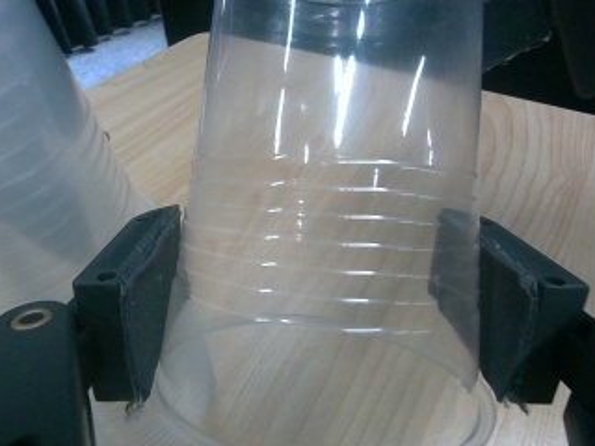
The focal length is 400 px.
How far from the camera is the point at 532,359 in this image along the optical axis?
73 mm

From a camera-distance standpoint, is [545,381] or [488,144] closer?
[545,381]

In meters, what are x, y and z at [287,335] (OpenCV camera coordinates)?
(-0.005, 0.055, 0.199)

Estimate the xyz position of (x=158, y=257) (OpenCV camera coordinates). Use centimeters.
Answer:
(-2.9, 0.7, 8.3)

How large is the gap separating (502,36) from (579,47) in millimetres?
72

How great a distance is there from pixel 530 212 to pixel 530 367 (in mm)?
217

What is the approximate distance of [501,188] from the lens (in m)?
0.28

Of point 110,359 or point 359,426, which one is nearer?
point 110,359

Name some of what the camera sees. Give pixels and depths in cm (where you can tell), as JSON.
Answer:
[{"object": "clear plastic cup", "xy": [331, 242]}, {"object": "desk", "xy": [582, 186], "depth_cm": 27.7}]

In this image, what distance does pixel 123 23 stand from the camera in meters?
2.11

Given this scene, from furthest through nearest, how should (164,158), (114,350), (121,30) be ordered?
(121,30) → (164,158) → (114,350)

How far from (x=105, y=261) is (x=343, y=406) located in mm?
136

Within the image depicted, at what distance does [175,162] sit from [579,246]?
268mm

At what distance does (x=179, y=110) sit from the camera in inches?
14.17

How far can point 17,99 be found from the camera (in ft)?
0.24

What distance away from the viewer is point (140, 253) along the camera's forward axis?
0.256 ft

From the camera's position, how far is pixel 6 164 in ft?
0.25

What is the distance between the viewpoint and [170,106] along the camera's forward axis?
0.36 metres
